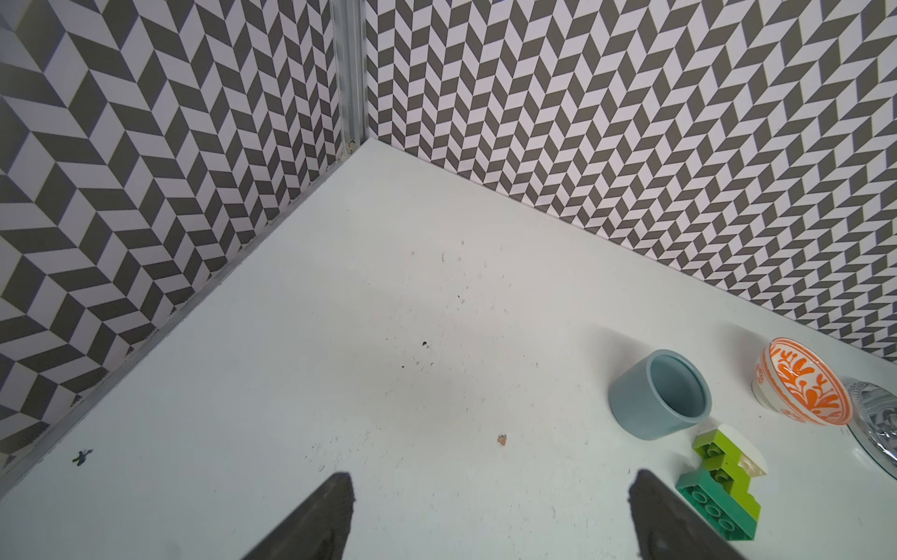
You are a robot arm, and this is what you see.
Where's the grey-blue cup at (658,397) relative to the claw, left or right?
right
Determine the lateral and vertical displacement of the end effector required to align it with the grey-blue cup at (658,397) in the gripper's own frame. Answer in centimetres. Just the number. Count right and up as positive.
[18, -13]
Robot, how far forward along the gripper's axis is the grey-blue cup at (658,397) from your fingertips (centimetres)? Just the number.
17
